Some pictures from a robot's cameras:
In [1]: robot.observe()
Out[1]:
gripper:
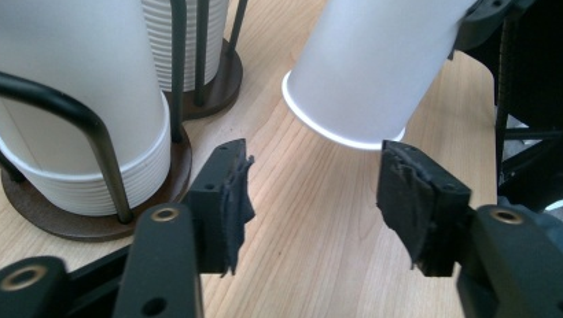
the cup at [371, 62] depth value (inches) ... 5.0
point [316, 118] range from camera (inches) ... 5.9
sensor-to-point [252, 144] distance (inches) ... 9.6
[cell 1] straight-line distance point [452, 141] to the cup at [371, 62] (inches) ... 9.7
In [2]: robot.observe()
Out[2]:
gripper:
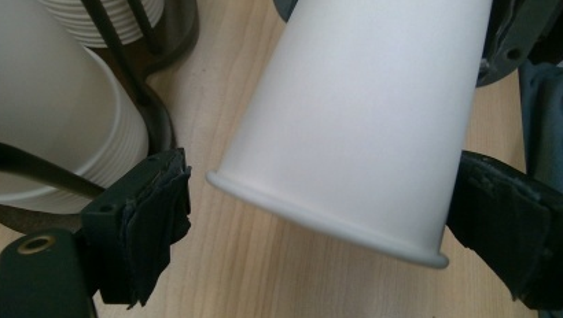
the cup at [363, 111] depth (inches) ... 2.4
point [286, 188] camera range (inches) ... 2.6
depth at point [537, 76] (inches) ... 11.1
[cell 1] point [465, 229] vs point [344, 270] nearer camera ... point [465, 229]
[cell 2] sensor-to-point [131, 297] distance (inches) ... 2.4
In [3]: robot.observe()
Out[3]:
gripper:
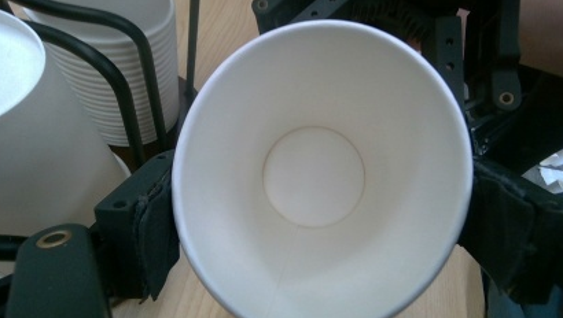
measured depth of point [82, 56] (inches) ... 4.7
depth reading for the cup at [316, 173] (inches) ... 4.5
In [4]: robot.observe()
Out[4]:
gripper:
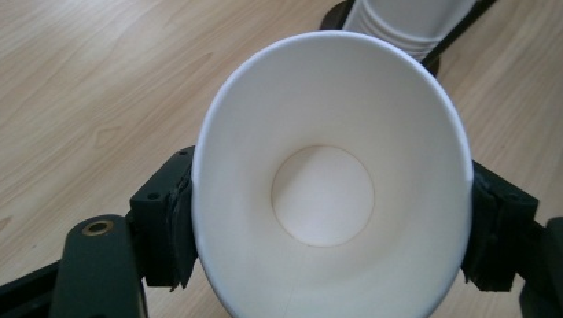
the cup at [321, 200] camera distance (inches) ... 5.1
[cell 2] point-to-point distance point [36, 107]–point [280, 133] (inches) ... 3.2
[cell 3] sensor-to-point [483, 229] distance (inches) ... 2.9
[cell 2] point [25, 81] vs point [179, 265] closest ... point [25, 81]
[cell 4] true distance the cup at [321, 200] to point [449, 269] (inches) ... 2.5
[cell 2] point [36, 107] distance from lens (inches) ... 3.6
